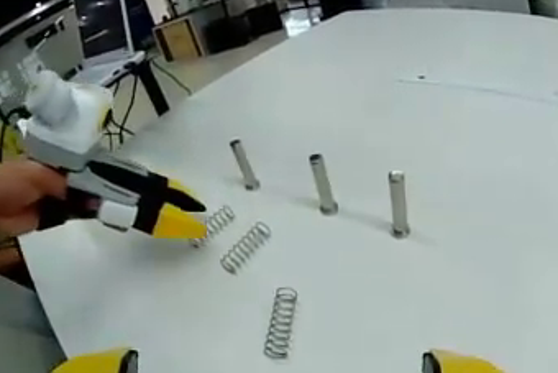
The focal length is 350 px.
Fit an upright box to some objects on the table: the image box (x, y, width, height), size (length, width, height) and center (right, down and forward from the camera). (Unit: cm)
- metal pin: [389, 171, 21, 67]; [1.3, 0.9, 5.7]; [9.2, 1.6, 25.6] cm

